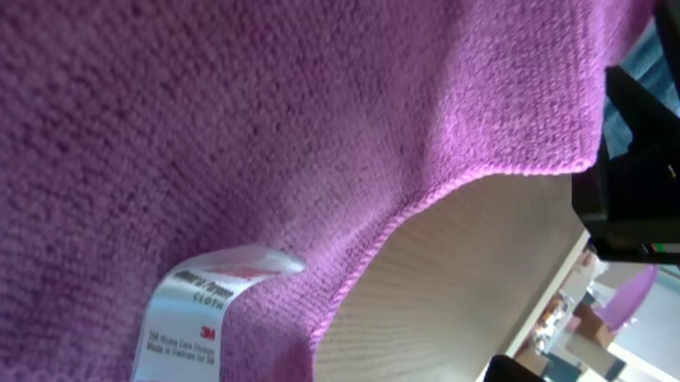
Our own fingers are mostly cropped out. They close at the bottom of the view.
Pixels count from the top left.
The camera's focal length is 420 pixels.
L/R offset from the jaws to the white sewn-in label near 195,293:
2.6 cm left.
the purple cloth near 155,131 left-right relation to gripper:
Left.
